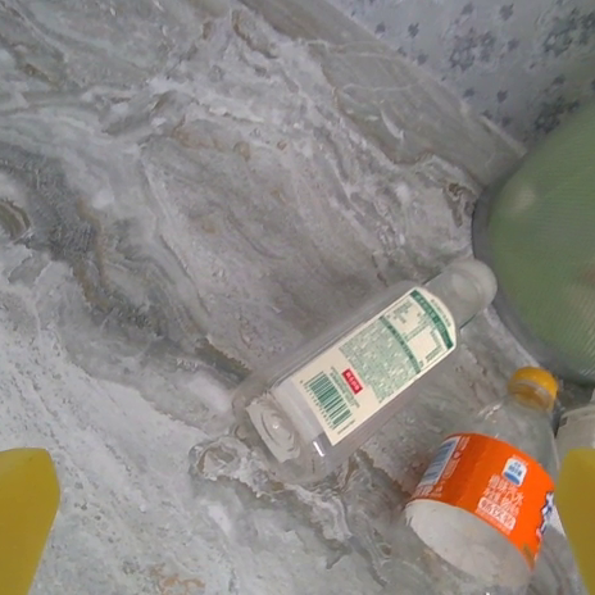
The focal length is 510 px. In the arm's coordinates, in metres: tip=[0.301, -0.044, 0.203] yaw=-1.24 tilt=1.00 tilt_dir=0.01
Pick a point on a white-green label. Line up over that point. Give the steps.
White-green label: pixel (393, 348)
Spot straight below the gripper: (135, 517)
Offset right in the image: about 0.111 m
Offset up in the image: about 0.084 m
Image right, in the arm's axes = (cos(yaw), sin(yaw)) = (cos(-1.24), sin(-1.24)) = (0.325, -0.946)
Image up, in the arm's axes = (-sin(yaw), cos(yaw)) = (0.946, 0.325)
Move = offset right * image right + offset up * image up = 0.111 * (0.325, -0.946) + 0.084 * (0.946, 0.325) = (0.116, -0.078) m
Target = tip + move = (0.301, -0.044) + (0.116, -0.078) = (0.417, -0.122) m
Length of the move = sqrt(0.116^2 + (-0.078)^2) = 0.140 m
Lined up already (within 0.02 m)? 0.140 >= 0.02, so no
